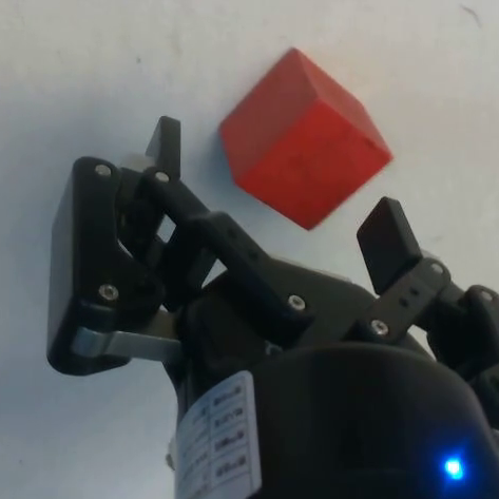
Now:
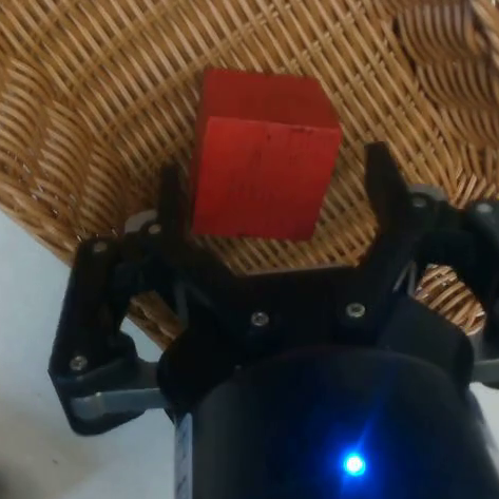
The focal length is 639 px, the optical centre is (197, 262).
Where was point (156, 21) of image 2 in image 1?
out of view
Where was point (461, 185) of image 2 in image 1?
out of view
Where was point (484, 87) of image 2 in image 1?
out of view
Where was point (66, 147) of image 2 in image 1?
out of view
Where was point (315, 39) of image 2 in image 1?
out of view
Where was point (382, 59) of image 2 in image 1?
out of view
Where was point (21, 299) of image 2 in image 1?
out of view
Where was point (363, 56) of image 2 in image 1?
out of view
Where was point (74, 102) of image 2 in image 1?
out of view
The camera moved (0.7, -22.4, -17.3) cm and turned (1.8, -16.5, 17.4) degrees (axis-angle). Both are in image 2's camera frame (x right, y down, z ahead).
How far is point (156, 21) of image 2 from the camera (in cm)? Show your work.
Match in image 1: out of view, so can't triangulate
Estimated depth ≈ 26.1 cm
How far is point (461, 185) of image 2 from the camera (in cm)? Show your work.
Match in image 1: out of view, so can't triangulate
Estimated depth ≈ 31.3 cm
